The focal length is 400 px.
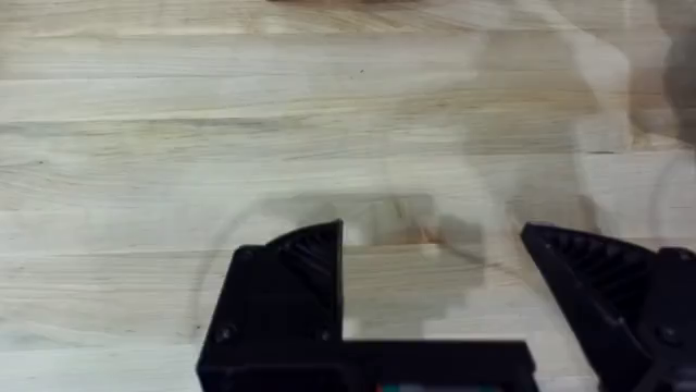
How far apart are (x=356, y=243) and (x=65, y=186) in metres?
0.302

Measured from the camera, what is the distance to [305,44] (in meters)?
0.424

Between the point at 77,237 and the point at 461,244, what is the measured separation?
1.279ft

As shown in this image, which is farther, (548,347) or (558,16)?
(558,16)

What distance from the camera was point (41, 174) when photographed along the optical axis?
15.93 inches

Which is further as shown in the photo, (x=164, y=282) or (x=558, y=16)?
(x=558, y=16)

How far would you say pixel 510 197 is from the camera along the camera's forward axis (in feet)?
1.355

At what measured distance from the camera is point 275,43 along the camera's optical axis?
1.390 feet

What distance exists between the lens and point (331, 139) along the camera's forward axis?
0.415 metres

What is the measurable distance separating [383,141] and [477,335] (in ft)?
0.724

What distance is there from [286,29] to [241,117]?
0.106 m

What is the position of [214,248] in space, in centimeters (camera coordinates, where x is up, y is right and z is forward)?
(-4.9, -13.2, 40.1)

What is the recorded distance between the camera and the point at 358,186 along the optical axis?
0.411 meters

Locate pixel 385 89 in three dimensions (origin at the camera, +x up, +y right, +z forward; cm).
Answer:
(11.7, 4.3, 42.1)

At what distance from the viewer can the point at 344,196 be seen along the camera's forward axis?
1.343ft

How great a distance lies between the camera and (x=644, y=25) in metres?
0.435

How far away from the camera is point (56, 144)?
408mm

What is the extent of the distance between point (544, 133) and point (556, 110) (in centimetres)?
2.9

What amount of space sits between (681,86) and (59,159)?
66.3 centimetres

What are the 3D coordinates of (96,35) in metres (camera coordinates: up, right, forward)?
(0.174, -0.264, 0.420)
